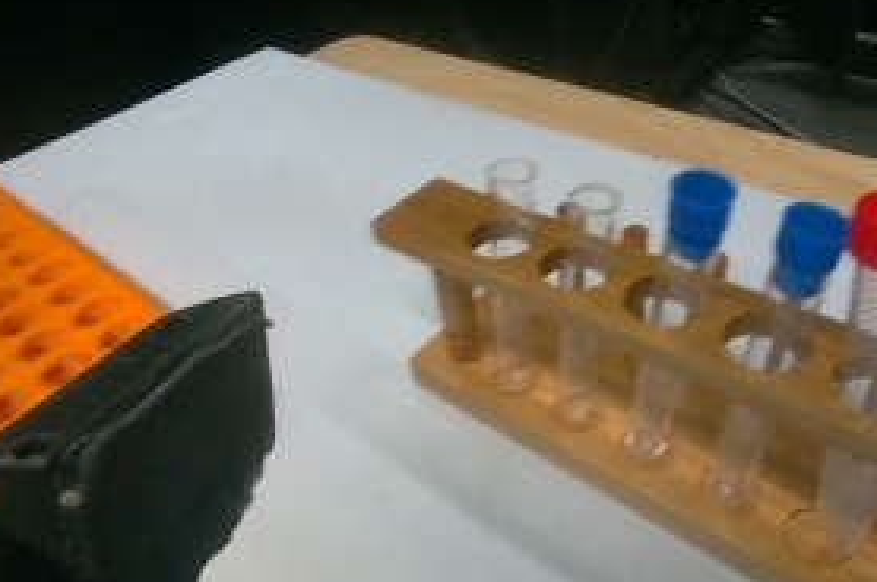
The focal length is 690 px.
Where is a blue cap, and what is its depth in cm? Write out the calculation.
Location: (701, 188)
Opposite edges: (696, 261), (705, 173)
Apparent size = sqrt((705 - 696)^2 + (261 - 173)^2) = 88 px
Real size ≈ 2.2 cm
Depth = focal length * real size / apparent size = 690 * 2.2 / 88 = 17.3 cm
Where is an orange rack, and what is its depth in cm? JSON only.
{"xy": [1, 308], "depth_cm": 29.0}
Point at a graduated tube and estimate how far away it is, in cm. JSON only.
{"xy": [593, 197], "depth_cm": 19.9}
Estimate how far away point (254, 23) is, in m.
1.318
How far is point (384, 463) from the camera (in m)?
0.264
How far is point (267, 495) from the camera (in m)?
0.258
